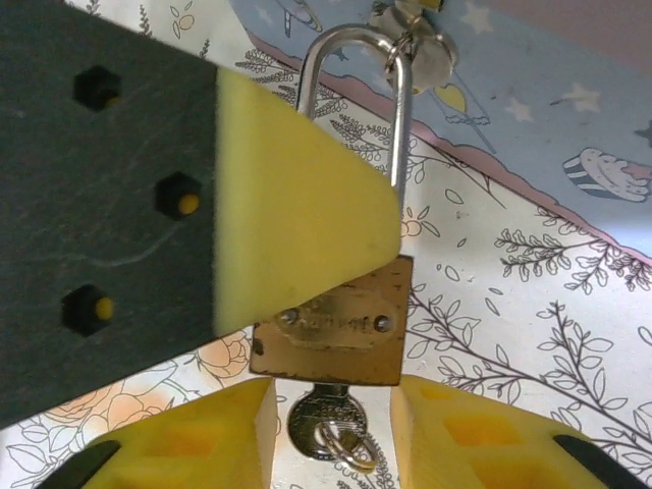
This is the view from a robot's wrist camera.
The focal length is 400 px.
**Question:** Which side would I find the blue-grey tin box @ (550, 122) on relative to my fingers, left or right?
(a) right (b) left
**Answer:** a

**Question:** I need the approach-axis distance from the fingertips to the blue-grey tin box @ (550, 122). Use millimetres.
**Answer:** 16 millimetres

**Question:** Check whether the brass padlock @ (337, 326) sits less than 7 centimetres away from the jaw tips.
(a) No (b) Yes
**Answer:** b

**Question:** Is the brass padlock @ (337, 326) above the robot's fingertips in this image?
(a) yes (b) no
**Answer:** a

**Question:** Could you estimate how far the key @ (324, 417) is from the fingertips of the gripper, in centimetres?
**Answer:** 1.6 centimetres

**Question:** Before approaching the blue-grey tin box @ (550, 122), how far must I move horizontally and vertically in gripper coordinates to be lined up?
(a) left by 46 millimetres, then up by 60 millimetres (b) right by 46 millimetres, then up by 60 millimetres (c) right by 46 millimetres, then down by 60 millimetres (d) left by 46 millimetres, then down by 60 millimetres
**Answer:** b

